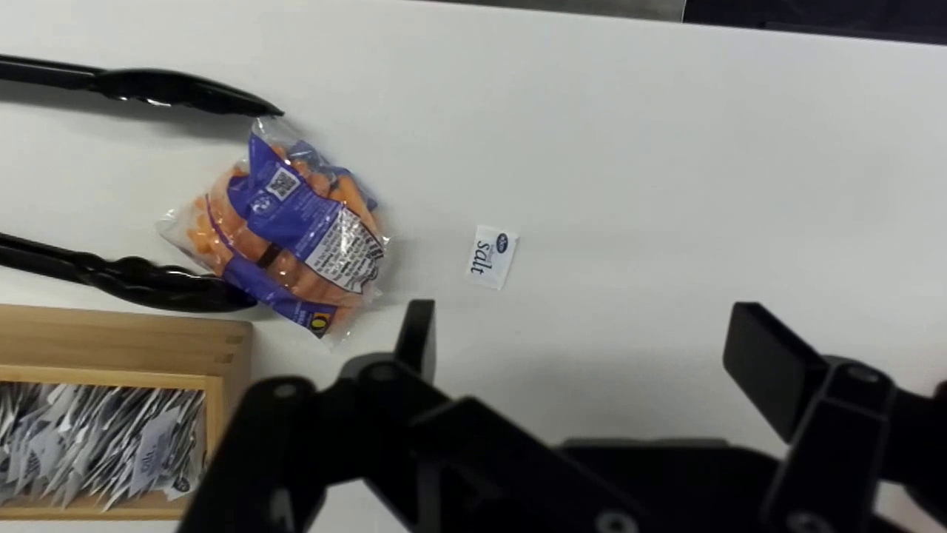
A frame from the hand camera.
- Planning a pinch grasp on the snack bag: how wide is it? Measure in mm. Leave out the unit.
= 97
